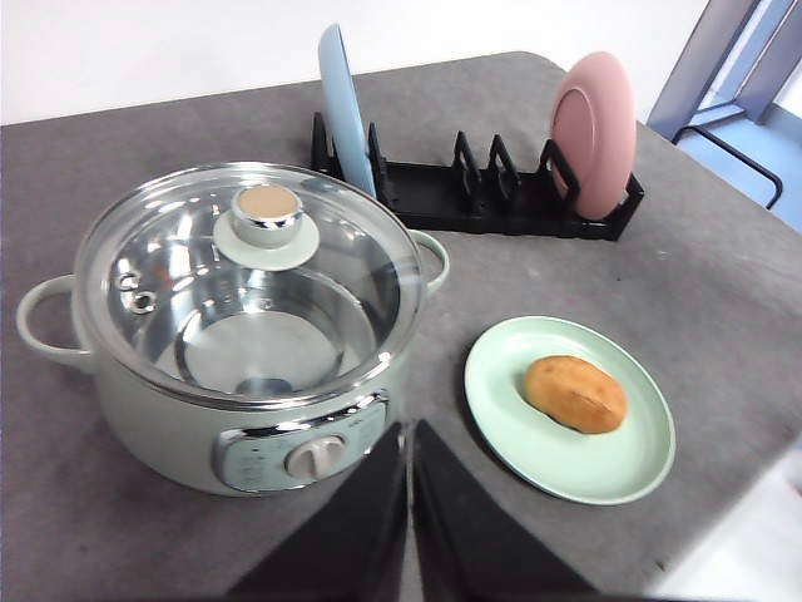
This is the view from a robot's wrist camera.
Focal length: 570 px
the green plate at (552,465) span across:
20.5 cm
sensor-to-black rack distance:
74.2 cm
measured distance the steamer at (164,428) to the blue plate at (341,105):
34.2 cm
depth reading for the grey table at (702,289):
73.7 cm
